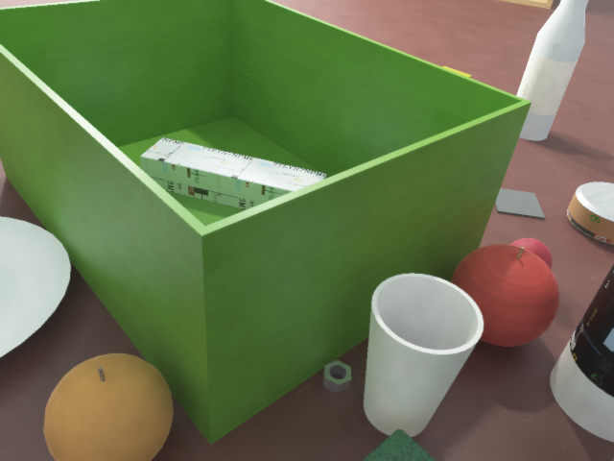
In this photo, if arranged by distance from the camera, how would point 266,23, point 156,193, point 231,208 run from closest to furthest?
point 156,193 → point 231,208 → point 266,23

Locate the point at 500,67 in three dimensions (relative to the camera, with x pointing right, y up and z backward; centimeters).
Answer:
(38.0, 32.0, -101.6)

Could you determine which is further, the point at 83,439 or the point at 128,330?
the point at 128,330

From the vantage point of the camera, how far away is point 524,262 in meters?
0.392

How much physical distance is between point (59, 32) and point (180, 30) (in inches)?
5.41

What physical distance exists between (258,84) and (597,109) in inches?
23.53

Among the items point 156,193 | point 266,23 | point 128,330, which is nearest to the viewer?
point 156,193

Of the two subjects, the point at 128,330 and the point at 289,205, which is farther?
the point at 128,330

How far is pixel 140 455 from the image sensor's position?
0.942ft

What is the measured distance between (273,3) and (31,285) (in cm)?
38.9

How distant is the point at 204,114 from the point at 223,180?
0.197 m

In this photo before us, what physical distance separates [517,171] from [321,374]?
1.414ft

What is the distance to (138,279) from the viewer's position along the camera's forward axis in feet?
1.074

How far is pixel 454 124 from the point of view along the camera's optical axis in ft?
1.504

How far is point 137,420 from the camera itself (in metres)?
0.283

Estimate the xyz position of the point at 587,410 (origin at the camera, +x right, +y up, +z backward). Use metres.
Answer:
(0.196, -0.126, -0.361)

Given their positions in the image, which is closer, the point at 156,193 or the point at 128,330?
the point at 156,193

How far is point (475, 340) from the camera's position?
0.294 metres

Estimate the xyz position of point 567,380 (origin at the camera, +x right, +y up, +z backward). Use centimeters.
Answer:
(18.8, -10.8, -37.3)

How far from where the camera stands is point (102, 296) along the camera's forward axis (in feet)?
1.370

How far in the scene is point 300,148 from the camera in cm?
63.5

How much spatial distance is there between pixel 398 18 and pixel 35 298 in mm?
1108

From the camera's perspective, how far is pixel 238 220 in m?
0.245
